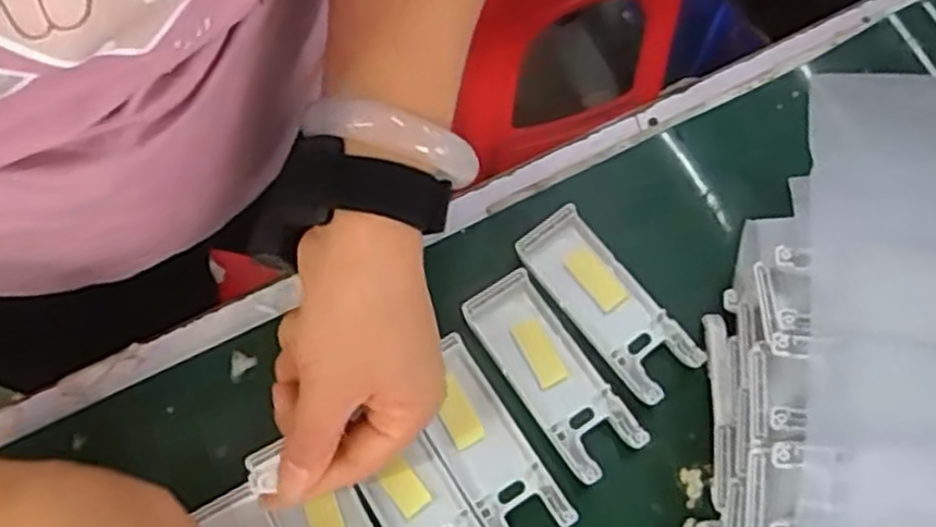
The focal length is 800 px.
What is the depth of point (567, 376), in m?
0.389
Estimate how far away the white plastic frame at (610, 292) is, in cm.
40.8
